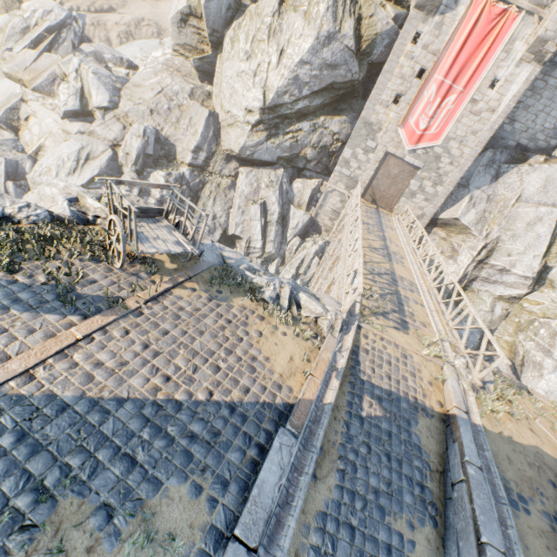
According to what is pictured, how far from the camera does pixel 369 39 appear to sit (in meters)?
20.6

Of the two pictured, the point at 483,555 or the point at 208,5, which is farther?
the point at 208,5

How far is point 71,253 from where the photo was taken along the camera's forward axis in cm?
639

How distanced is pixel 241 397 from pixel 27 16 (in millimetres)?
39531

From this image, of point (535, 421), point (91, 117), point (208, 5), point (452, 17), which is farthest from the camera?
point (91, 117)

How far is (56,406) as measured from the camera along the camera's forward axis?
13.0ft

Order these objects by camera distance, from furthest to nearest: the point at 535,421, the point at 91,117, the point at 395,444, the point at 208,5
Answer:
1. the point at 91,117
2. the point at 208,5
3. the point at 535,421
4. the point at 395,444

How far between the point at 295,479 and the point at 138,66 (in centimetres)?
3518

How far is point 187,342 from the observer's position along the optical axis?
223 inches

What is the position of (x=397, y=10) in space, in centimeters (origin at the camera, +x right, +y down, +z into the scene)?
(872, -1964, 2044)

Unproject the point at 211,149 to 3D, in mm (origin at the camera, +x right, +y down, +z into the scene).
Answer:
(-5968, -11435, 24641)

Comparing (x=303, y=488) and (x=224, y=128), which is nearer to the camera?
(x=303, y=488)

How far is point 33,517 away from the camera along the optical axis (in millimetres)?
3074

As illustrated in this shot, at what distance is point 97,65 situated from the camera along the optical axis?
24844 millimetres

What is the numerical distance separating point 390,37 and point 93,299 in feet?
84.6

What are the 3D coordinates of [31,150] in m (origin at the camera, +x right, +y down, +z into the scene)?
(-19.93, -10.37, 22.50)

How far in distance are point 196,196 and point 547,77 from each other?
1092 inches

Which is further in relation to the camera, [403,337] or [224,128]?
[224,128]

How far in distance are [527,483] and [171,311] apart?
8.71 m

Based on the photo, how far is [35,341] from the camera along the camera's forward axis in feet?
14.9

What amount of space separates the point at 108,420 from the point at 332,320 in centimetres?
549

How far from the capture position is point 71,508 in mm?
3234

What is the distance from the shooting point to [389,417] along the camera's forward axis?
21.8ft
